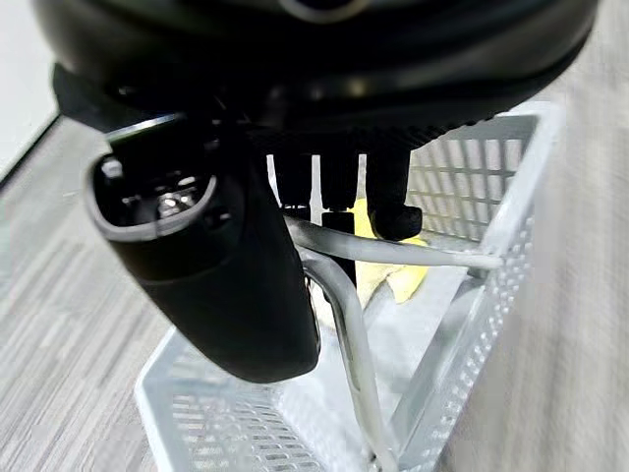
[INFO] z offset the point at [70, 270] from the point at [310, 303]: 859mm
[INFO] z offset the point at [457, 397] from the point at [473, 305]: 59mm
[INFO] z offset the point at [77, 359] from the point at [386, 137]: 737mm
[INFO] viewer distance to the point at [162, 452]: 259mm
